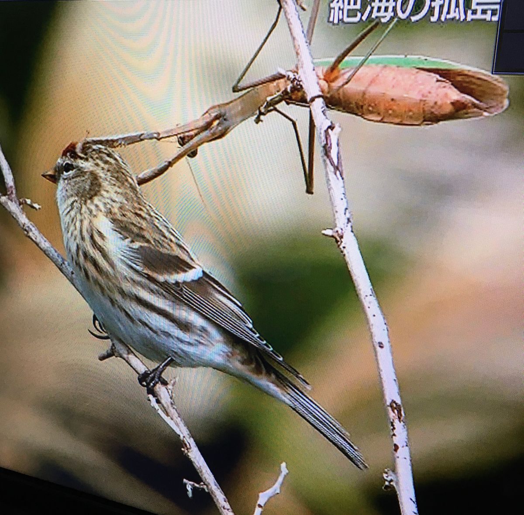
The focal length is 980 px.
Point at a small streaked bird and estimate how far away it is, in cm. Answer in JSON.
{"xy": [164, 285], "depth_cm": 28.5}
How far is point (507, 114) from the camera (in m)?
0.247
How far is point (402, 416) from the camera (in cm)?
26.5
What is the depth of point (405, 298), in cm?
26.1
